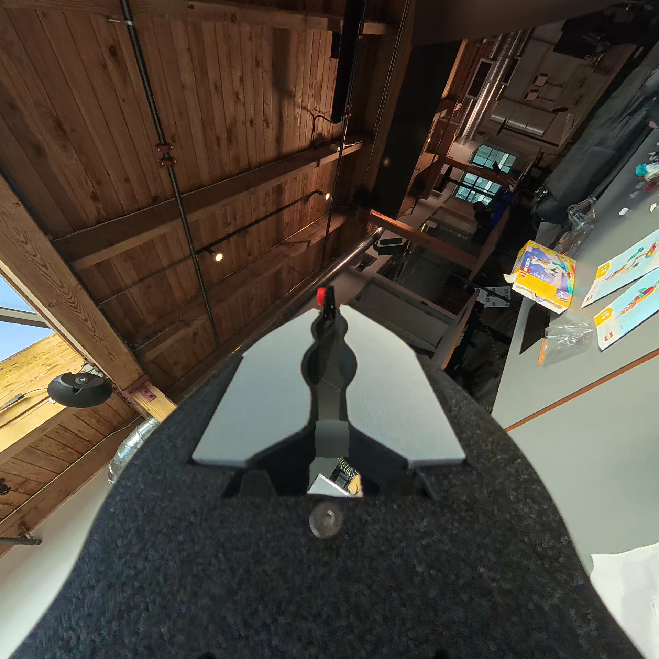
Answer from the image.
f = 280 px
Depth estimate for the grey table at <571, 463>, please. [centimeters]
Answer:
41.1 cm
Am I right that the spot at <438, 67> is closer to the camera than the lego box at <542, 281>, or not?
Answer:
no
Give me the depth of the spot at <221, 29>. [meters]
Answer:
2.180 m
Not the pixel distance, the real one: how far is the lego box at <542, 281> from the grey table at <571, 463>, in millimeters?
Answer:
504 mm
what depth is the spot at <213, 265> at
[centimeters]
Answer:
345.8 cm
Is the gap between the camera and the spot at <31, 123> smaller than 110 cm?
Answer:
no
